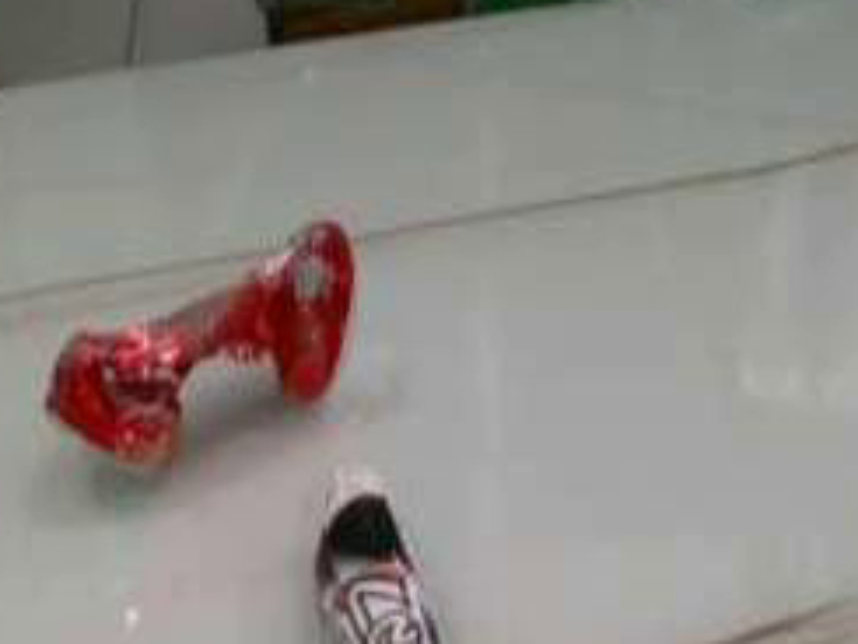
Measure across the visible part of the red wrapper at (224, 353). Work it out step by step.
Actual span ≈ 11.8 cm
Opposite edges: (68, 427), (353, 293)
Span in pixels = sqrt((353 - 68)^2 + (427 - 293)^2) = 315 px
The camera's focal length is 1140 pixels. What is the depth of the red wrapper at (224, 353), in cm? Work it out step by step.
Distance from the camera = focal length * actual span / span in pixels = 1140 * 11.8 / 315 = 42.7 cm
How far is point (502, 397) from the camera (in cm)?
45.7
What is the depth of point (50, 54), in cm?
257.2
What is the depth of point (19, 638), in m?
0.392
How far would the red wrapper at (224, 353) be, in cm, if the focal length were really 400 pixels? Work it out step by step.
Distance from the camera = focal length * actual span / span in pixels = 400 * 11.8 / 315 = 15.0 cm
